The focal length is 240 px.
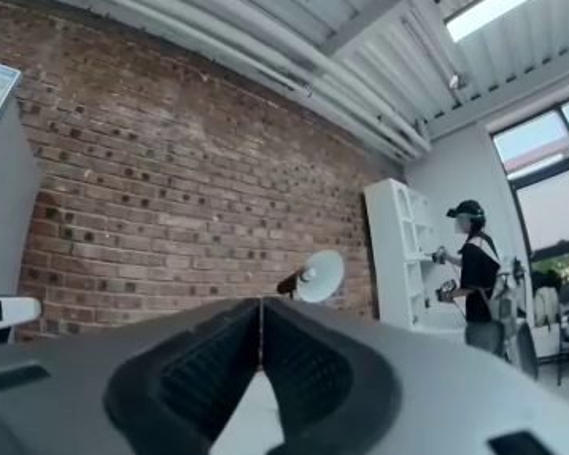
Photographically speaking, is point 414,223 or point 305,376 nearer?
point 305,376

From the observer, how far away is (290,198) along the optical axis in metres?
1.49

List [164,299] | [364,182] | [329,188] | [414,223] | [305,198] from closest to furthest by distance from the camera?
[164,299] → [305,198] → [329,188] → [414,223] → [364,182]

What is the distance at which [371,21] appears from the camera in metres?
1.20

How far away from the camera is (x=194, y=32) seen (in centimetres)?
98.6

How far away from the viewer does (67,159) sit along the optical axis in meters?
0.71

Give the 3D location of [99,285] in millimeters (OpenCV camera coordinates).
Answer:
(-680, 247, 764)

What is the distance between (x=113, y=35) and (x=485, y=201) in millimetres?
3489

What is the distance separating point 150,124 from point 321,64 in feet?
3.75

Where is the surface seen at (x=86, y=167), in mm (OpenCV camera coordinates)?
(-797, -208, 765)

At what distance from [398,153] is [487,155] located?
3.399ft

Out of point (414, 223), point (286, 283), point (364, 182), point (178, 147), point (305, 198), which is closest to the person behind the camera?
point (286, 283)

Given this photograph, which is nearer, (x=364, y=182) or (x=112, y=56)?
(x=112, y=56)

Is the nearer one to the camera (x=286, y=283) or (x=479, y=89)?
(x=286, y=283)

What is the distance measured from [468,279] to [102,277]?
1.93 metres

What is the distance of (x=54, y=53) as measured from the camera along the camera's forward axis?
639 mm

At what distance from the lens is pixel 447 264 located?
2.35 m

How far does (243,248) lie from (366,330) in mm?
1158

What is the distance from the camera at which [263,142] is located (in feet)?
4.67

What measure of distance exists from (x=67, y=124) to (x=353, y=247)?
6.264ft

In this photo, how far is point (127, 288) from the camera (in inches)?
32.86

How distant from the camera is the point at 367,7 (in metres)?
1.20

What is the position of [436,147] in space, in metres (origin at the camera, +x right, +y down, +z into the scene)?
(1.895, -0.911, 2.612)
